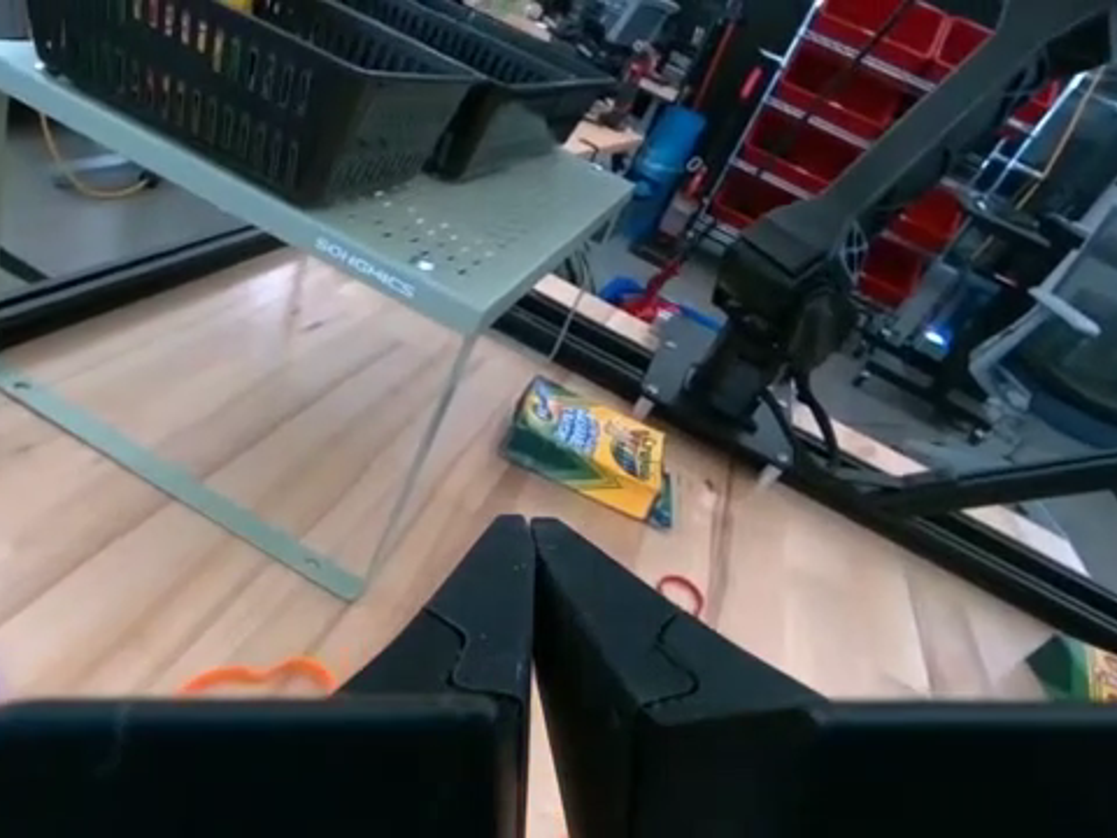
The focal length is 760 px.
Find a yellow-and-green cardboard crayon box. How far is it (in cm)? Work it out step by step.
Location: (578, 441)
Endpoints: (515, 414), (668, 483)
Apparent span = √((668 − 515)² + (483 − 414)²) = 168 px
True span ≈ 10.5 cm
Depth = focal length × true span ÷ apparent span = 760 × 10.5 ÷ 168 = 47.5 cm
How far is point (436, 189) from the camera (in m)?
0.352
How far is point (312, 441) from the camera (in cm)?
41.6
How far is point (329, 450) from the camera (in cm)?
41.3
